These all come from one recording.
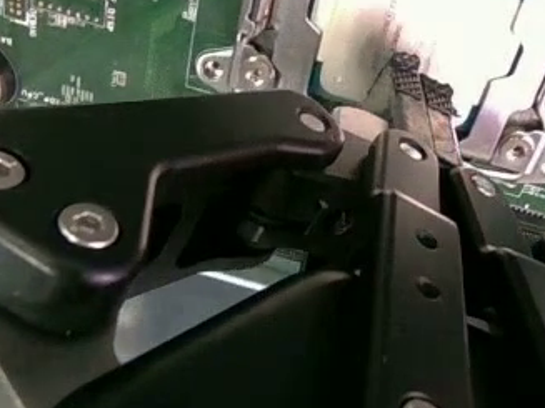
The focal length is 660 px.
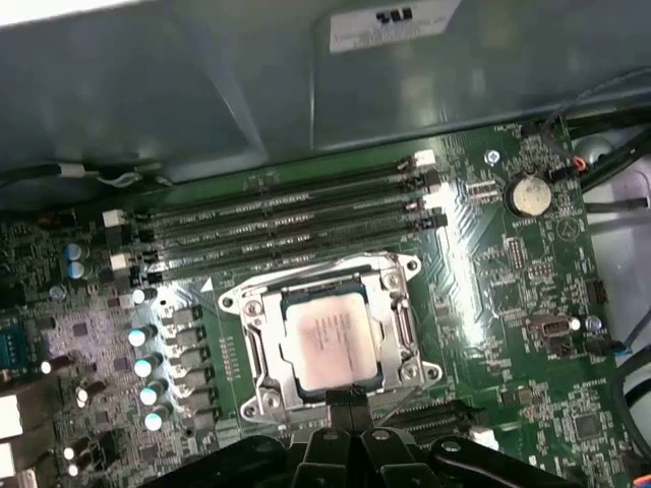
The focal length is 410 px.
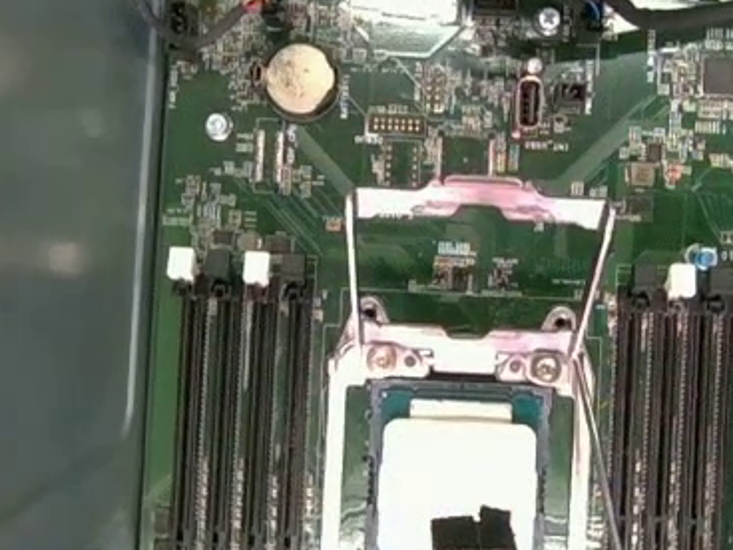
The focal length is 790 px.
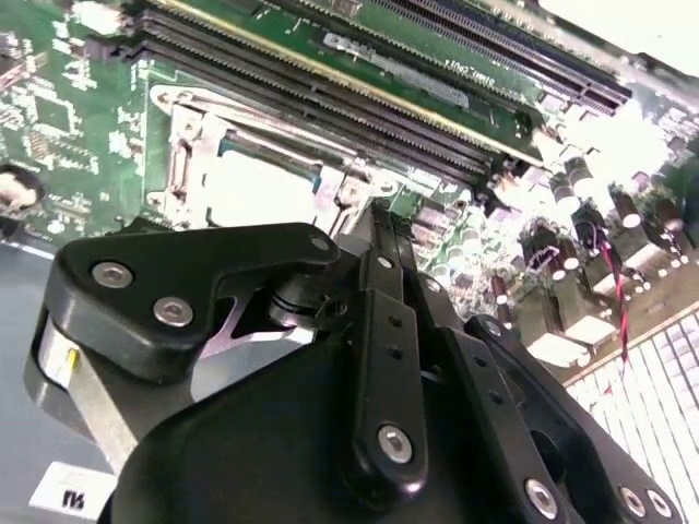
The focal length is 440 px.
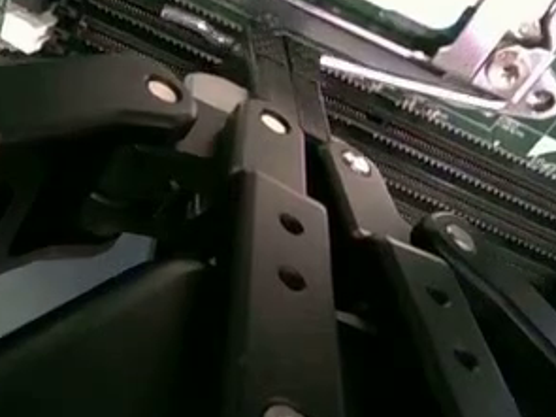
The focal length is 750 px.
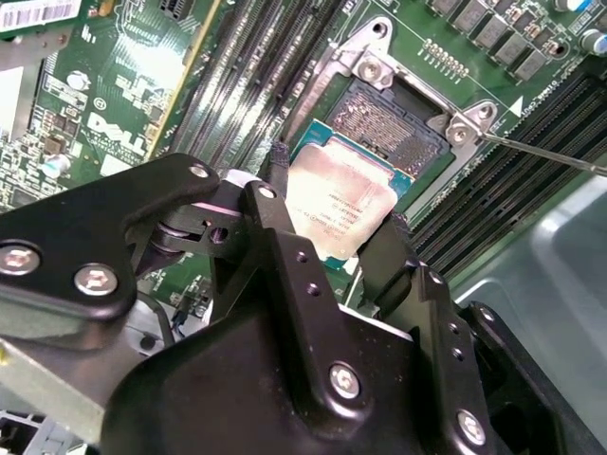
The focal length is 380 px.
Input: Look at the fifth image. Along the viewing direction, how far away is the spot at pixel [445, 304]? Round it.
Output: Maybe 4 inches.
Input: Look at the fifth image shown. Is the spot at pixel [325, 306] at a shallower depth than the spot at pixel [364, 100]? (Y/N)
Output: Y
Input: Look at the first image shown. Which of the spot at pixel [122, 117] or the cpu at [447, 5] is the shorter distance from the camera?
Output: The spot at pixel [122, 117], I think.
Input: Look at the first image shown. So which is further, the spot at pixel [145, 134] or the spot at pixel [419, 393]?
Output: The more distant is the spot at pixel [145, 134].
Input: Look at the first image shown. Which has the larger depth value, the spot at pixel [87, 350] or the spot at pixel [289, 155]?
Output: That's the spot at pixel [289, 155].
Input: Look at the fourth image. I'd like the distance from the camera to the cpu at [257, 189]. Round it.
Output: It's roughly 7 inches from the lens.
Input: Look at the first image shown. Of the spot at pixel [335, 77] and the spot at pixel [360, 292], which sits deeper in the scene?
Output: It would be the spot at pixel [335, 77].
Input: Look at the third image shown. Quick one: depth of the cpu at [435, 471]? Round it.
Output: Close to 9 inches.
